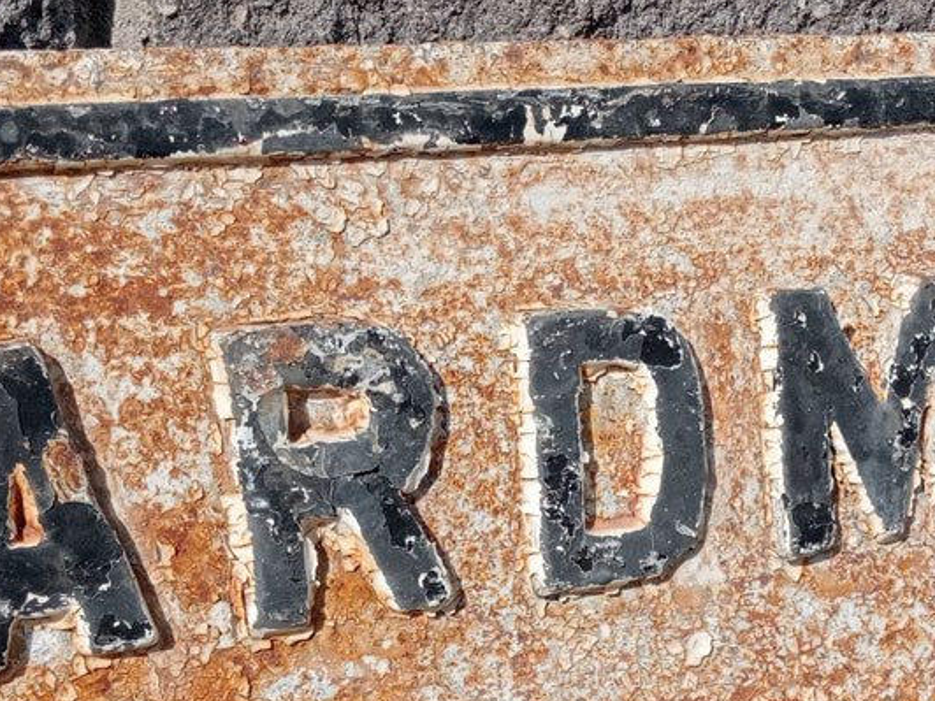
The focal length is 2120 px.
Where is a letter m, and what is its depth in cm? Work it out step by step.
Pixel: (874, 415)
Opposite edges: (812, 557), (930, 281)
Size in pixels = √((930 - 812)² + (557 - 281)²) = 300 px
True size ≈ 10.7 cm
Depth = focal length × true size / size in pixels = 2120 × 10.7 / 300 = 75.6 cm
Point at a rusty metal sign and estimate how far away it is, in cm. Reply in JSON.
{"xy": [487, 649], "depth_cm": 71.6}
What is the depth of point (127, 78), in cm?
66.3
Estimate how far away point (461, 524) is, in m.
0.71
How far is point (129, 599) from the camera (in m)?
0.66
